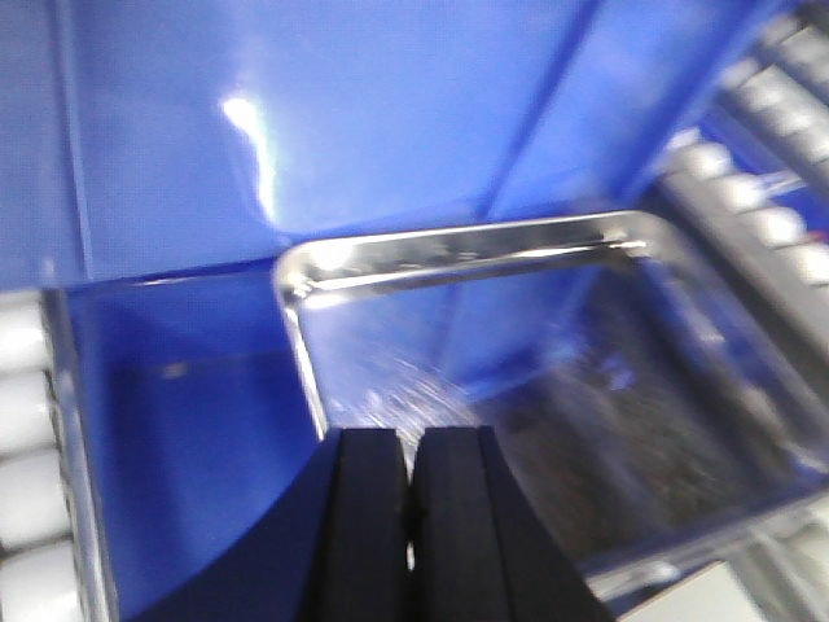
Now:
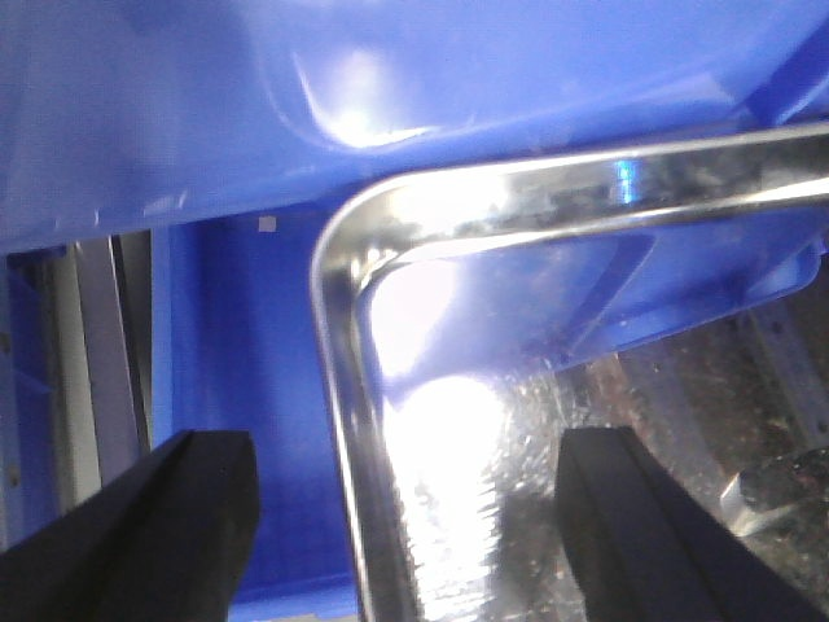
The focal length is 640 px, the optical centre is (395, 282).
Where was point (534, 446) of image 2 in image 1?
[400, 423]
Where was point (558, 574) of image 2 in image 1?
hidden
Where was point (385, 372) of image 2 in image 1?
[310, 354]
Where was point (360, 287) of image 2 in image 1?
[297, 297]
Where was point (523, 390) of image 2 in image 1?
[393, 395]
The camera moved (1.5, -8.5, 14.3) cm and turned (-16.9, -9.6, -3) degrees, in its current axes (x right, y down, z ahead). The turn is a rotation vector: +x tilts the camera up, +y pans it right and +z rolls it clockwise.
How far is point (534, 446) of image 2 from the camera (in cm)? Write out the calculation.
In image 1: (400, 423)
Lens distortion: small
Corrected for the turn = (400, 423) rotated by (16.9, 9.6, 3) degrees = (505, 235)
Disparity in y = 235 − 446 = -211 px
Pixels from centre = 235 − 282 = -47 px
Depth = (focal length × move down − pixels from centre × move ahead) ÷ disparity = (640 × (-8.5) − (-47) × 14.3) ÷ (-211) = (-5440 − (-672.1)) ÷ (-211) = -4767.9 ÷ (-211) = 22.6 cm
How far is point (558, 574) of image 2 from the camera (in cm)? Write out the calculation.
In image 1: hidden, so can't triangulate
Estimated depth ≈ 20.4 cm
